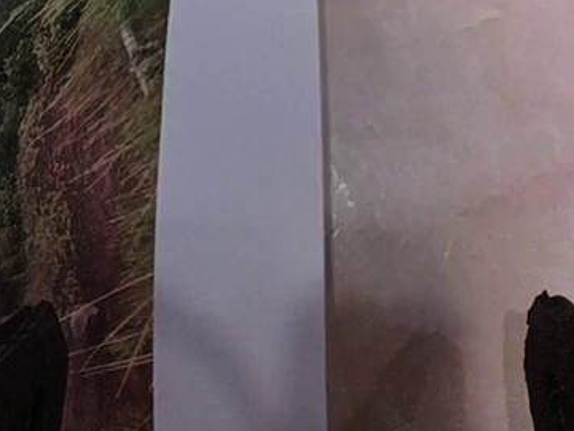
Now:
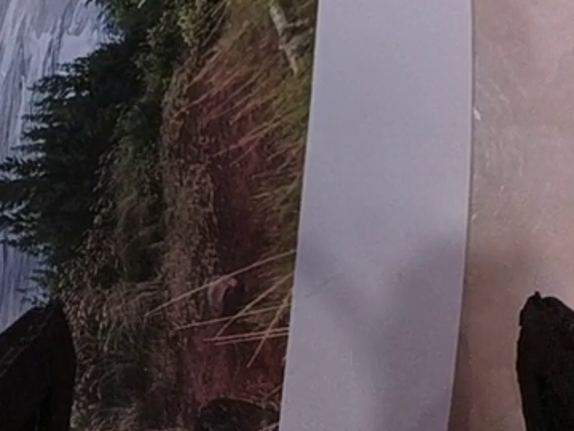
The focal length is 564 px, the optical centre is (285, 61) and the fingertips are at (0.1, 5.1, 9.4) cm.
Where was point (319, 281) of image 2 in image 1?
[179, 303]
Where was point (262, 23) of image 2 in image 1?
[113, 46]
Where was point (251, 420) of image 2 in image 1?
out of view
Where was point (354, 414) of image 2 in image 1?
out of view
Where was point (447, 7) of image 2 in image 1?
[294, 21]
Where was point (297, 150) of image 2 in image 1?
[149, 172]
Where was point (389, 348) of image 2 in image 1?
[257, 368]
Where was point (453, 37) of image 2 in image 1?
[301, 50]
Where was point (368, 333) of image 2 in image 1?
[234, 352]
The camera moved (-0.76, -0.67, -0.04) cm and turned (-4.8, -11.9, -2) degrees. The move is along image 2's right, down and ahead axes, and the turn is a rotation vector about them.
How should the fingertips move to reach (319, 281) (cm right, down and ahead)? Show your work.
In image 1: (179, 303)
Lens distortion: too large to triangulate
Estimated depth: about 11.4 cm
Right of the camera: about 0.7 cm
Down from the camera: about 4.7 cm
From the fingertips = (right, down, depth) - fingertips = (0.7, 4.7, 11.4) - (0.1, 5.1, 9.4) = (0.6, -0.4, 2.0) cm
Between the fingers? no
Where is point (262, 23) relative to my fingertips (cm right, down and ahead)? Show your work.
In image 1: (113, 46)
Lens distortion: small
Corrected for the turn = (113, 46) rotated by (4.8, 11.9, 2) degrees = (236, -4)
Disparity in y = -4 - 23 = -27 px
Pixels from centre = -4 - 61 = -65 px
Depth = (focal length * move down - pixels from centre * move ahead) / disparity = (564 * (-0.67) - (-65) * (-0.04)) / (-27) = (-377.88 - 2.6) / (-27) = -380.48 / (-27) = 14.1 cm
Right of the camera = (x - centre x) * depth / focal length = (262 - 285) * 14.1 / 564 = -0.6 cm
Down from the camera = (y - centre y) * depth / focal length = (23 - 61) * 14.1 / 564 = -0.9 cm
From the fingertips = (right, down, depth) - fingertips = (-0.6, -0.9, 14.1) - (0.1, 5.1, 9.4) = (-0.7, -6.0, 4.7) cm
Between the fingers? no
